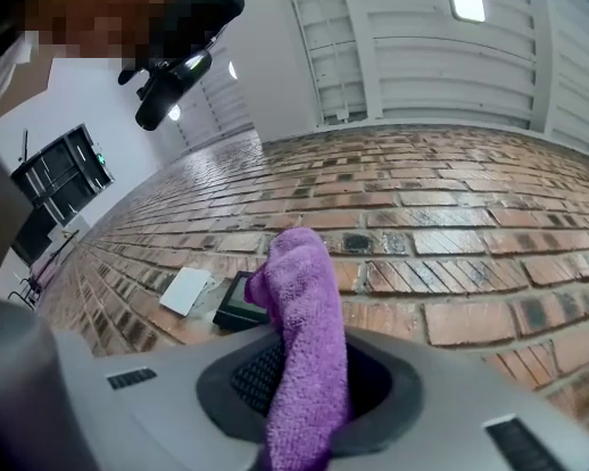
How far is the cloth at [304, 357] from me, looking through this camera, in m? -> 0.072
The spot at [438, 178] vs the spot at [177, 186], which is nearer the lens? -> spot at [438, 178]
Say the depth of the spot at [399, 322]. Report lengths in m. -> 0.151
